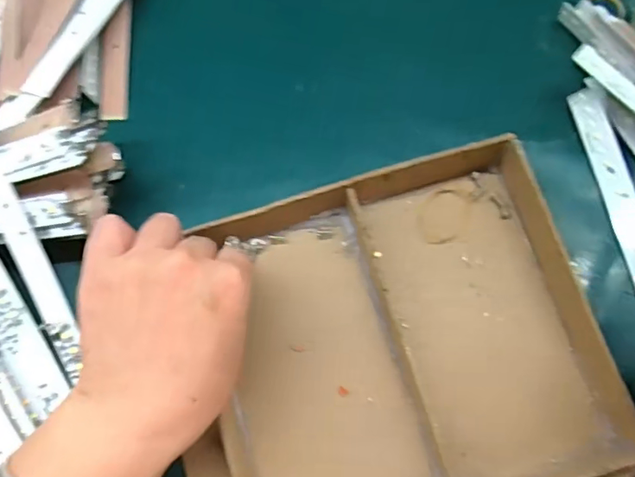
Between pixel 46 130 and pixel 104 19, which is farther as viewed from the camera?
pixel 104 19

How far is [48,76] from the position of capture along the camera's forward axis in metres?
0.358

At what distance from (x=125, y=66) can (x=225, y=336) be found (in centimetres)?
25.6

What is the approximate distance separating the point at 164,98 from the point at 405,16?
0.195 m

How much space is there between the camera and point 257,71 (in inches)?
15.71

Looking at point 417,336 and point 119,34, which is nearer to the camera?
point 417,336

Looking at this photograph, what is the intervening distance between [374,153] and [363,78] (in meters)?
0.064

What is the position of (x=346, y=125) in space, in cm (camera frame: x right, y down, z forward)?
(2.1, -8.1, 38.0)

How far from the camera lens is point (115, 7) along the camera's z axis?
1.291 ft

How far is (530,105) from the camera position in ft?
1.189

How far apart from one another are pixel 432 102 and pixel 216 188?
171 mm

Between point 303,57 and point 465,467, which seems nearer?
point 465,467

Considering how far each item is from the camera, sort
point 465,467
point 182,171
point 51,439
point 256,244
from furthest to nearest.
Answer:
point 182,171 > point 256,244 > point 465,467 > point 51,439

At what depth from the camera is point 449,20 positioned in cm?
40.3

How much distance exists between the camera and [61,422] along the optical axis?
0.217 meters

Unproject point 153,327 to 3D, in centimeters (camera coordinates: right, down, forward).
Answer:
(-7.4, 4.1, 22.6)

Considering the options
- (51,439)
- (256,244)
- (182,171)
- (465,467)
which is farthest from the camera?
(182,171)

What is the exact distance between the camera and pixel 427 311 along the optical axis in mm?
316

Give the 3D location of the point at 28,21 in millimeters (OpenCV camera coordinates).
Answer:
(-206, -153, 378)

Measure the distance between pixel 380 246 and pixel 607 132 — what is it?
6.62 inches

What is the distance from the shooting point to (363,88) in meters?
0.390

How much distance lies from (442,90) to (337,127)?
0.273 ft

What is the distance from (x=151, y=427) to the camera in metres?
0.219
